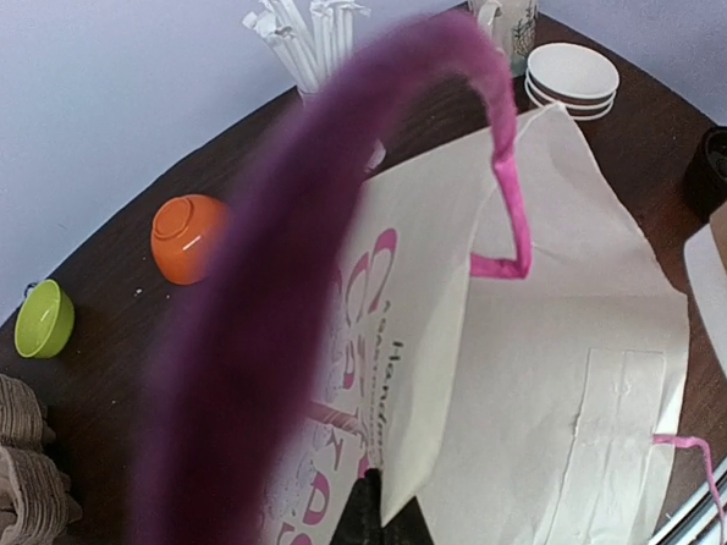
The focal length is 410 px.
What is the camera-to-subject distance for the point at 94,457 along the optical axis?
0.382 meters

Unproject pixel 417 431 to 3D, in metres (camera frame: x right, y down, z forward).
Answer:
(0.011, 0.032, 0.077)

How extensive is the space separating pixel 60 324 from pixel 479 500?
1.731ft

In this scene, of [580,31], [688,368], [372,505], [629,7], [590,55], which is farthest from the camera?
[580,31]

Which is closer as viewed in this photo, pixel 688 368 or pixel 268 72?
pixel 688 368

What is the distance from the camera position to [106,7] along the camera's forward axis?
0.364 metres

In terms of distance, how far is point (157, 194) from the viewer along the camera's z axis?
1.798 ft

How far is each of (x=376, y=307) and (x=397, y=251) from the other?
1.7 cm

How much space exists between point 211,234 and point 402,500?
0.416m

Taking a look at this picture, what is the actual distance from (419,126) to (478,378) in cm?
36.5

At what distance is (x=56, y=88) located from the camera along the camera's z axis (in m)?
0.395

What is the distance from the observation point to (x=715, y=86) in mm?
387

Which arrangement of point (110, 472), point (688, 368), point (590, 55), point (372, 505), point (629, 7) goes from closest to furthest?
point (372, 505) → point (688, 368) → point (590, 55) → point (110, 472) → point (629, 7)

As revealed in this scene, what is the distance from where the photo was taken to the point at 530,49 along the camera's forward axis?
0.453 meters

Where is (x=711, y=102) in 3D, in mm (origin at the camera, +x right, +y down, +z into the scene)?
(494, -250, 406)

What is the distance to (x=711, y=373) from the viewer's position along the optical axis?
271 mm

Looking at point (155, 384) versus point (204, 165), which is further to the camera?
point (204, 165)

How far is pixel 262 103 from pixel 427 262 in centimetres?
57.6

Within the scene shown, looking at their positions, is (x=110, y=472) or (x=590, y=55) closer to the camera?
(x=590, y=55)

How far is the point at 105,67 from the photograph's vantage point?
418mm

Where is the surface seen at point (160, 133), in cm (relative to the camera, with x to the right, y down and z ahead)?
(-29.8, -20.4, 53.1)

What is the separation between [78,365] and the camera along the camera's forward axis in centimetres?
44.7

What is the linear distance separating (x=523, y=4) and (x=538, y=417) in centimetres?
44.1
